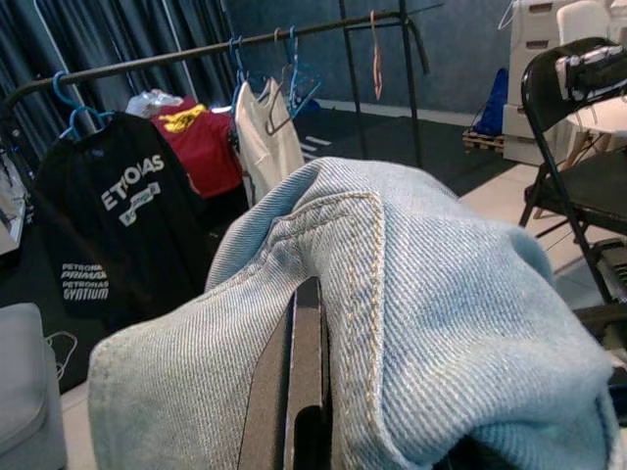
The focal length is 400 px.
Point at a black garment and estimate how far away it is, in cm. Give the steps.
Position in the image: (116, 201)
Edges: (46, 242), (197, 195)
Size in pixels = sqrt((197 - 46)^2 + (242 - 195)^2) = 158 px
Actual size ≈ 34.3 cm
Distance from the camera = focal length * actual size / size in pixels = 400 * 34.3 / 158 = 86.8 cm
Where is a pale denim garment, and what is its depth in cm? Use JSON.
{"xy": [458, 343], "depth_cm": 7.1}
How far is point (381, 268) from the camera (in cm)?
7.9
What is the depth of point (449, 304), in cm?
7.6
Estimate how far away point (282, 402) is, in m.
0.069
